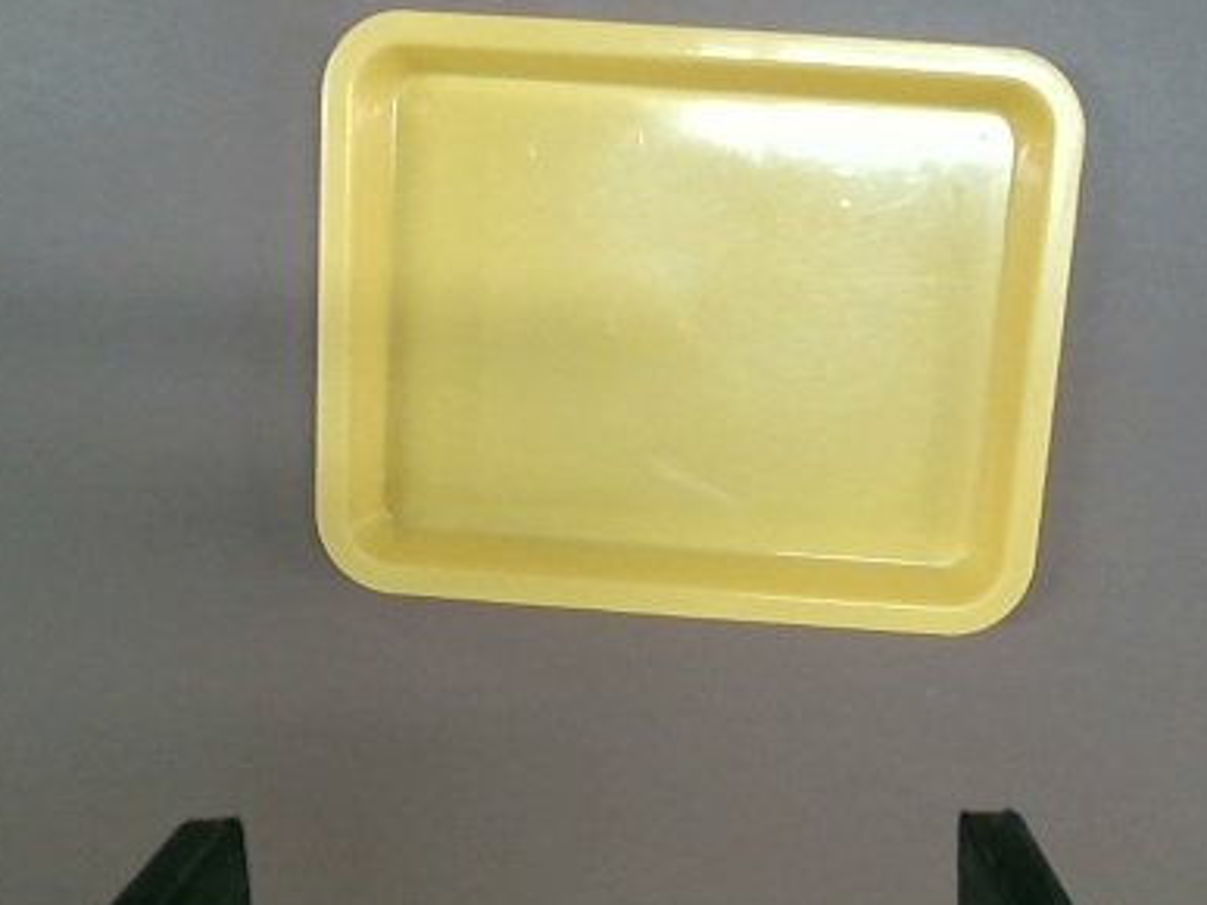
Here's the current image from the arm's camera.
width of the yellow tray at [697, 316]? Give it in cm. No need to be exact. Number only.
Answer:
33
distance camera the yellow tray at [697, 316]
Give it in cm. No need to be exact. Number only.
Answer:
57
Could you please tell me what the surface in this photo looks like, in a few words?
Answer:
A plain, smooth grey surface
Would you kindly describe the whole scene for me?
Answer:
An empty yellow tray with rounded corners rests on a plain grey surface, with bright light reflecting off its upper right part. The dark tips of what appear to be the gripper's two fingers show at the bottom edge of the photo.
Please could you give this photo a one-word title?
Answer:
Tray
